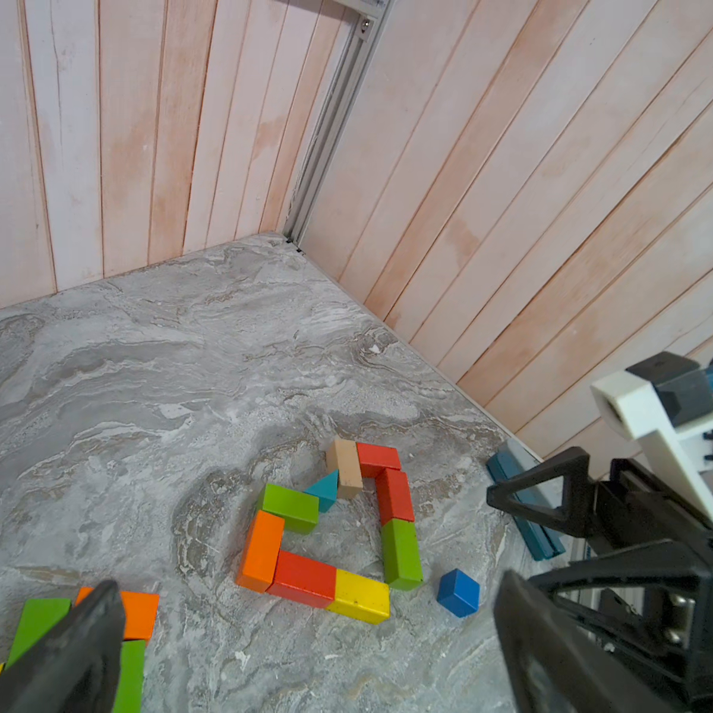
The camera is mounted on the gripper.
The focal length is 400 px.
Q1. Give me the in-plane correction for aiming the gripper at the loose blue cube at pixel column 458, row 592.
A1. right: 158 mm, down: 303 mm

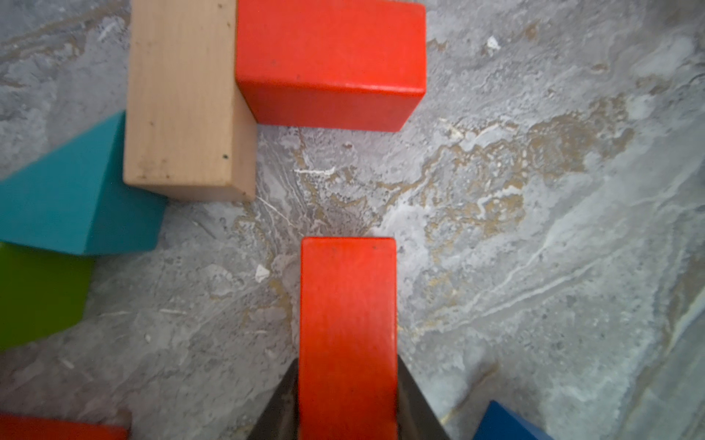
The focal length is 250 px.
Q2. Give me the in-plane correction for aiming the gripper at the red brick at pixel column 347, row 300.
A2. right: 0 mm, up: 34 mm

